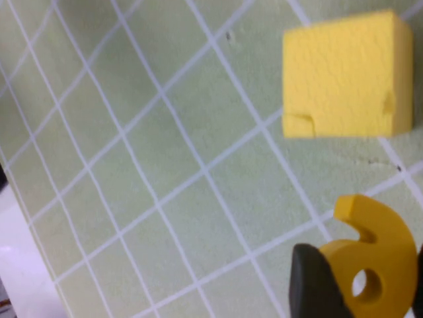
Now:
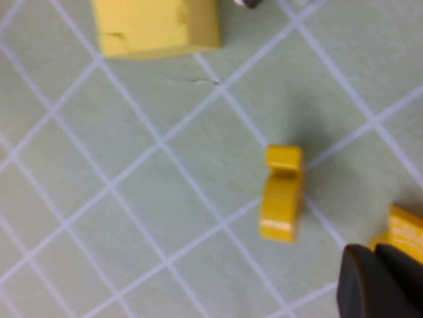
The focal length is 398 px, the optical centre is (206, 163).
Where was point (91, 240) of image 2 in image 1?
[223, 306]
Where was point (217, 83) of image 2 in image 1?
[400, 169]
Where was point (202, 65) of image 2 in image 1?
[383, 146]
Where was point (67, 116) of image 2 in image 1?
[219, 177]
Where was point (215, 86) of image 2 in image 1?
[396, 172]
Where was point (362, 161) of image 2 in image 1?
out of view
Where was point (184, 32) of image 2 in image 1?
[388, 122]
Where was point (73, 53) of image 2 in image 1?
[235, 117]
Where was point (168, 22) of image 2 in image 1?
[369, 110]
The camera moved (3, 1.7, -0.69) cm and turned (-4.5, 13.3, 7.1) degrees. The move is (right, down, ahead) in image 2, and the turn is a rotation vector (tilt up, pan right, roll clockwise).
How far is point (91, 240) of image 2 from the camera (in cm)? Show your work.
Match in image 1: (223, 306)
Lens distortion: small
Corrected for the turn = (223, 306) rotated by (4.5, -13.3, -7.1) degrees = (146, 276)
Shift in x = 146 - 91 = 55 px
Pixels from centre = 146 - 206 = -60 px
Depth = (focal length * move right - pixels from centre * move ahead) / shift = (398 * 3 - (-60) * (-0.69)) / 55 = (1194 - 41.4) / 55 = 1152.6 / 55 = 21.0 cm
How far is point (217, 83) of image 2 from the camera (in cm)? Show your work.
Match in image 1: (400, 169)
Lens distortion: small
Corrected for the turn = (400, 169) rotated by (4.5, -13.3, -7.1) degrees = (294, 122)
Shift in x = 294 - 217 = 77 px
Pixels from centre = 294 - 206 = 88 px
Depth = (focal length * move right - pixels from centre * move ahead) / shift = (398 * 3 - 88 * (-0.69)) / 77 = (1194 - (-60.72)) / 77 = 1254.72 / 77 = 16.3 cm
